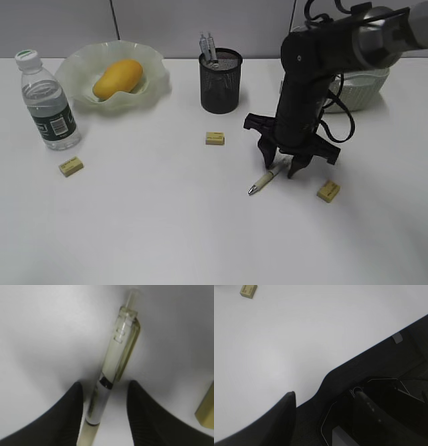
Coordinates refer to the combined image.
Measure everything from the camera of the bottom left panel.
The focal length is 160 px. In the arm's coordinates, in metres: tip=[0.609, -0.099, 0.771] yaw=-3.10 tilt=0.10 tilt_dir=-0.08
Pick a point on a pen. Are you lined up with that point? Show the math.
Pen: pixel (107, 386)
Where the gripper would land: (106, 393)
Offset right in the image: about 0.002 m
Offset up in the image: about 0.013 m
Image right, in the arm's axes = (cos(yaw), sin(yaw)) = (cos(-3.10), sin(-3.10)) = (-0.999, -0.042)
Image up, in the arm's axes = (-sin(yaw), cos(yaw)) = (0.042, -0.999)
Move = offset right * image right + offset up * image up = 0.002 * (-0.999, -0.042) + 0.013 * (0.042, -0.999) = (-0.001, -0.013) m
Target = tip + move = (0.609, -0.099) + (-0.001, -0.013) = (0.608, -0.112) m
Distance to move = sqrt((-0.001)^2 + (-0.013)^2) = 0.013 m
Lined up (within 0.02 m)? 0.013 < 0.02, so yes
